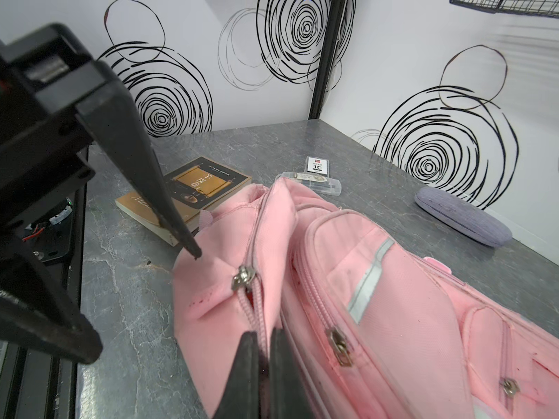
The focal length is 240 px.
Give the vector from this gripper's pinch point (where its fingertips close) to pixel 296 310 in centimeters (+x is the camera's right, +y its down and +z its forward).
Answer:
(1.8, 0.6, 4.5)

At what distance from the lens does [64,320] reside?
0.102 metres

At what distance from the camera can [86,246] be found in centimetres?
32.3

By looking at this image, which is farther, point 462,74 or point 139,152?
point 462,74

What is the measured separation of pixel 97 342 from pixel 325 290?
120 millimetres

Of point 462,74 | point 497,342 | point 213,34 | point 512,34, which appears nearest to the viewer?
point 497,342

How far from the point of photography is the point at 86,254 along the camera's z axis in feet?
1.027

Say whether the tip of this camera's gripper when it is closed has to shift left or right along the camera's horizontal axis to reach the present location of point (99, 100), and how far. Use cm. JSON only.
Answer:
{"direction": "left", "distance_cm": 5.9}

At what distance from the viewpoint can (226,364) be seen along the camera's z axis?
3.90 inches

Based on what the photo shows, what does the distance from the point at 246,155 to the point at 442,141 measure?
47.8 cm

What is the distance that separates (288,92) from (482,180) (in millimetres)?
582

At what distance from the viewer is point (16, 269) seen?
0.106 metres

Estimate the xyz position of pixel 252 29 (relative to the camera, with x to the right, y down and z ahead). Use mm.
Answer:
(-77, -467, 642)

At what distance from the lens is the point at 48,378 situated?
0.209 metres

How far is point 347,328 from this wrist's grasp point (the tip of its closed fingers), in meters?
0.057

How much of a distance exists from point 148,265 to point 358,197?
16.36 inches

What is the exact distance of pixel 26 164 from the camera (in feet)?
0.278

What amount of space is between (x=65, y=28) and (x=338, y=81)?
0.868m

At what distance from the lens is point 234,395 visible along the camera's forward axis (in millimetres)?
61

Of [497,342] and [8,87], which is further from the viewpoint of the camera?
[497,342]

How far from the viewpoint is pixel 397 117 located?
681 mm

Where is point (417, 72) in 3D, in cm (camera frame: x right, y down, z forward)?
(34.5, -32.5, 61.9)

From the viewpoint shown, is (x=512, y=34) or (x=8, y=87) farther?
(x=512, y=34)

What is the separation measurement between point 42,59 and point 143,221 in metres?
0.318

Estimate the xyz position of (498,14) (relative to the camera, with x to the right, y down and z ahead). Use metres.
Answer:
(0.417, -0.350, 0.482)

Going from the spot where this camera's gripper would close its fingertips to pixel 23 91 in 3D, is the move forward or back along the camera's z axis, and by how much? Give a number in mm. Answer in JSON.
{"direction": "back", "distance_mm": 20}

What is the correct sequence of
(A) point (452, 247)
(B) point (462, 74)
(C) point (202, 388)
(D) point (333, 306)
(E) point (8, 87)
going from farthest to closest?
(B) point (462, 74) → (A) point (452, 247) → (D) point (333, 306) → (C) point (202, 388) → (E) point (8, 87)
